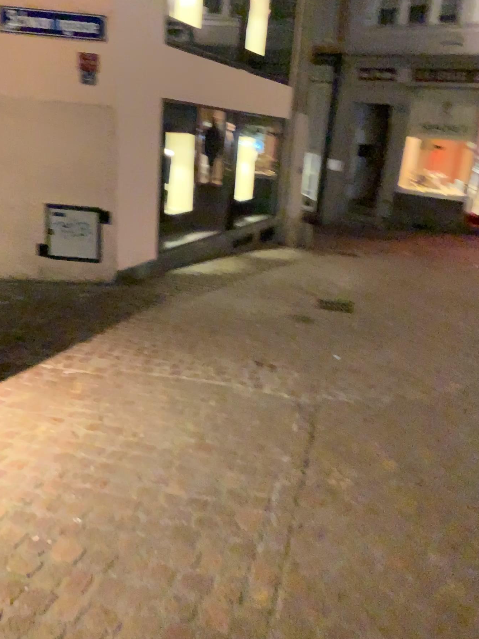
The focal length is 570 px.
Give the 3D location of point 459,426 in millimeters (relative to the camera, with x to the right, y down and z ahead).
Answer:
(1219, 595, 3165)

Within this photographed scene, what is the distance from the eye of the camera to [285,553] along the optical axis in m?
2.03

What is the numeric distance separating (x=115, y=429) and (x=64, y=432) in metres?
0.24

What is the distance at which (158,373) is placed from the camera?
3645 millimetres

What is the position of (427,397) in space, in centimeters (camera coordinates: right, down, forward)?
(118, 49, 360)

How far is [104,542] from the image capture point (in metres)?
1.97

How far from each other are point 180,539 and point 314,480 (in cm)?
74

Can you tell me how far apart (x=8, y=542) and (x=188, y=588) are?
0.64m

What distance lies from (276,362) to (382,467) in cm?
150

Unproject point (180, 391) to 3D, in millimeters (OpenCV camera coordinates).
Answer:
(-351, 429, 3378)

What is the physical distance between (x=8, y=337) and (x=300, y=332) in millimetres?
2314

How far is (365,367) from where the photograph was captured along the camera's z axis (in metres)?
4.10

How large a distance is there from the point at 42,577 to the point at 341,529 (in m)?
1.08

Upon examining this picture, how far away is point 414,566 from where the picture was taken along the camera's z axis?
6.50 ft

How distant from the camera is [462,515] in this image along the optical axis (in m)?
2.30

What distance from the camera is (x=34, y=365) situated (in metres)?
3.61

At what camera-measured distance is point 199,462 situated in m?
2.58

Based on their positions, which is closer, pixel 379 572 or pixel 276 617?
pixel 276 617

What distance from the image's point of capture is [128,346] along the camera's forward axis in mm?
4091
